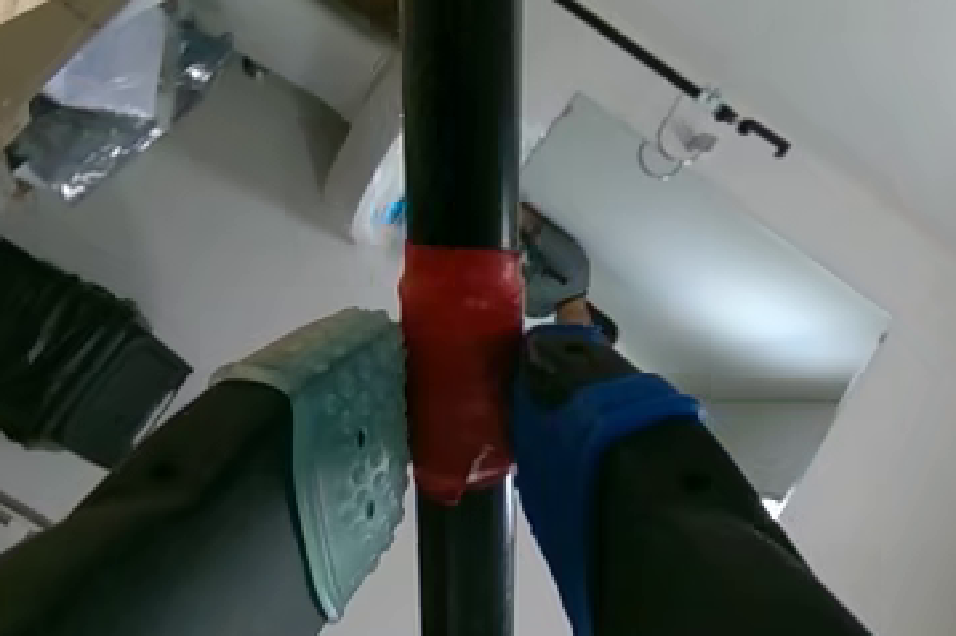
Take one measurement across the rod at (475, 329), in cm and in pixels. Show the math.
True size ≈ 1.3 cm
Endpoints: (403, 329), (517, 329)
Apparent size = 517 - 403 = 114 px
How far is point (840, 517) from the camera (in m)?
2.38
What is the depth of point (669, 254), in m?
2.40
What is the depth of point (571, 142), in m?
2.36
